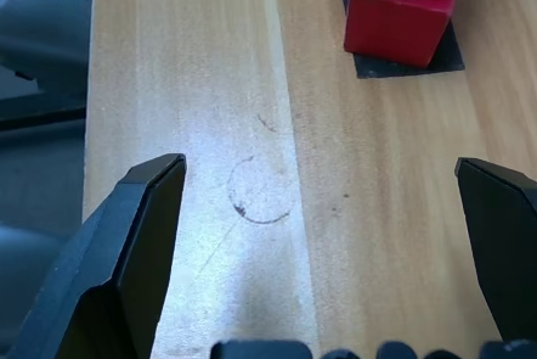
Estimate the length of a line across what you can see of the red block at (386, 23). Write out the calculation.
Physical span ≈ 4.1 cm
Endpoints: (347, 19), (444, 29)
Apparent span = √((444 − 347)² + (29 − 19)²) = 98 px
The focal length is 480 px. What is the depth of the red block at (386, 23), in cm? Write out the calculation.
Depth = focal length × physical span / apparent span = 480 × 4.1 / 98 = 20.1 cm
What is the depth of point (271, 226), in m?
0.196
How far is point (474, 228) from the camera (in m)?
0.119
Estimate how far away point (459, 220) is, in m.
0.193
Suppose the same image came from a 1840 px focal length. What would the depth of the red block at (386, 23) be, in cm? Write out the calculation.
Depth = focal length × physical span / apparent span = 1840 × 4.1 / 98 = 77.0 cm
